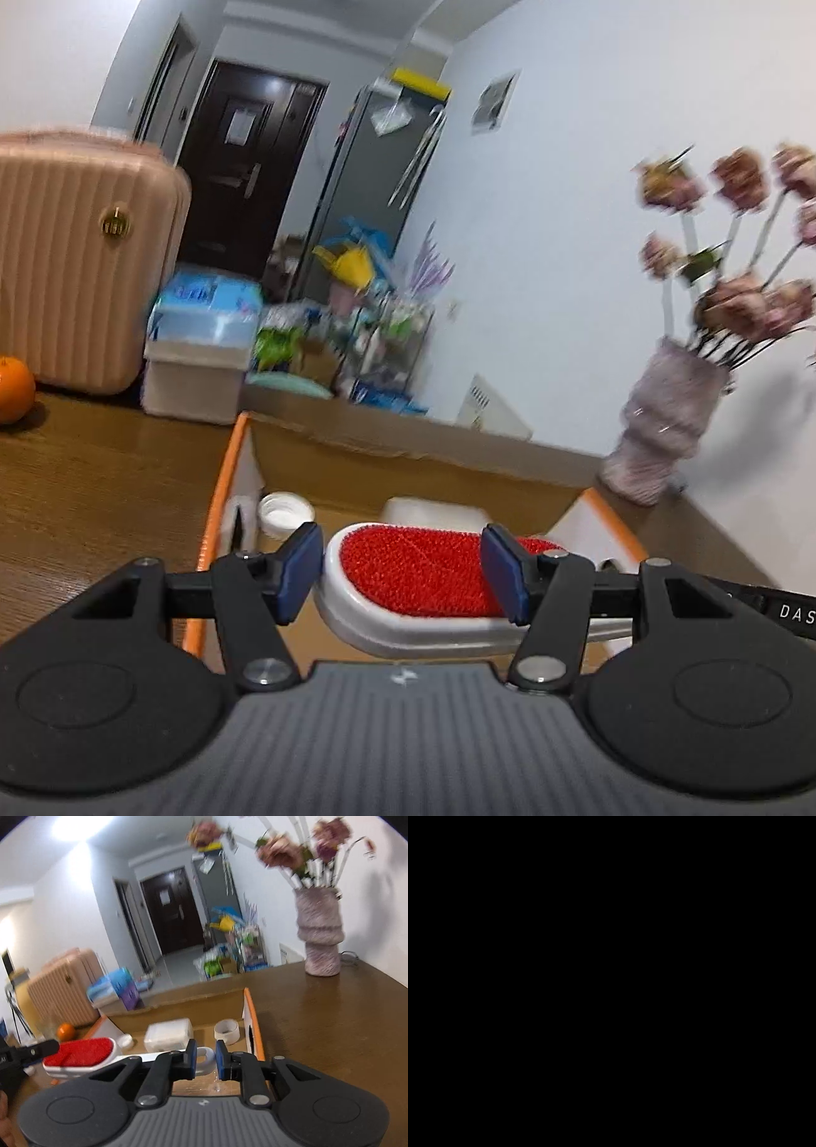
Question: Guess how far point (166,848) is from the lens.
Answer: 3.26 metres.

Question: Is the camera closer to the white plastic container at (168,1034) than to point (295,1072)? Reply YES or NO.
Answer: NO.

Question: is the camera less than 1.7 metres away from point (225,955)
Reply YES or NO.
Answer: NO.

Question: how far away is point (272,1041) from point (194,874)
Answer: 2.94 metres.

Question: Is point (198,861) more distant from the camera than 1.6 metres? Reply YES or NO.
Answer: YES.

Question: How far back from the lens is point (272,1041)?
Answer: 0.30 metres.

